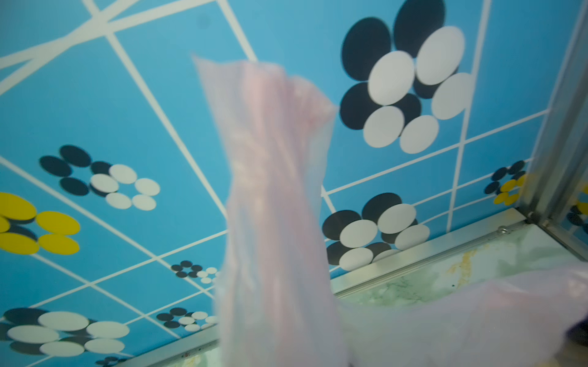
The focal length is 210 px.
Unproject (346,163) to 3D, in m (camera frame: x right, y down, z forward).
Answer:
(0.040, -0.014, 0.224)

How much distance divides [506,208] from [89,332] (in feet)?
2.20

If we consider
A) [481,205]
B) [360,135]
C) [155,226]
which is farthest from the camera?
[481,205]

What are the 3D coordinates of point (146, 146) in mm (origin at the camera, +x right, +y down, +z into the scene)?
(-144, -26, 180)

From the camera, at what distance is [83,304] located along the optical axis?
11.23 inches

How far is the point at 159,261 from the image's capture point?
10.36 inches

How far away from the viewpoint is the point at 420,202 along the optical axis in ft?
0.91

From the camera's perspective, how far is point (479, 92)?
200 mm

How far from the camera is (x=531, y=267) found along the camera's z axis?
240 millimetres

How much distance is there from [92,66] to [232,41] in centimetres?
9.8

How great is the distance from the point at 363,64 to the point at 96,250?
34.1 centimetres

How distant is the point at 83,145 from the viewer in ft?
0.56

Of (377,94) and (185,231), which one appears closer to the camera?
(377,94)

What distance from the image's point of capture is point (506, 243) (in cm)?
26.5

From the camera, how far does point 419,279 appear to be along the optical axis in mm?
275

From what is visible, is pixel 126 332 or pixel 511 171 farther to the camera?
pixel 126 332

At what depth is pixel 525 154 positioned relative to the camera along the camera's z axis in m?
0.26

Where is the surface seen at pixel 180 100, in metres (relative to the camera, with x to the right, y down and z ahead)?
(-0.104, -0.058, 0.164)

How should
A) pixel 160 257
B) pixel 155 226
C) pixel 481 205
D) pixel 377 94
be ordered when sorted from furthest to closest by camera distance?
pixel 481 205, pixel 160 257, pixel 155 226, pixel 377 94

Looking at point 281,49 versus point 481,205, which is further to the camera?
point 481,205

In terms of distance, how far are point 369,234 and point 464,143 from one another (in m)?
0.16

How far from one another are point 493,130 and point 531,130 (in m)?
0.05

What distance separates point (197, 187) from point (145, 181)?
4.6 cm
